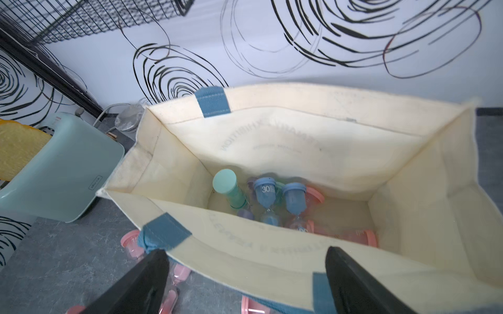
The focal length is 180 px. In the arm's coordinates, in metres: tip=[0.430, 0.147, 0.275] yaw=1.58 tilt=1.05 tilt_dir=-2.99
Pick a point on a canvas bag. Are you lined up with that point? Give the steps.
Canvas bag: at (385, 151)
Spot straight below the gripper: (268, 265)
Error right in the picture ≈ 0.134 m
Error up in the picture ≈ 0.103 m
Picture right, in the arm's axes = (cos(yaw), sin(yaw)) = (cos(1.58), sin(1.58)) = (-0.009, 1.000)
Picture up, in the arm's axes = (-sin(yaw), cos(yaw)) = (-1.000, -0.009)
Move = error right × picture right + error up × picture up = 0.134 × (-0.009, 1.000) + 0.103 × (-1.000, -0.009) = (-0.104, 0.133) m
New position = tip + move = (0.430, 0.147) + (-0.104, 0.133) = (0.326, 0.280) m
Length of the move = √((-0.104)² + 0.133²) = 0.169 m
Lined up (within 0.02 m)? 0.169 ≥ 0.02, so no
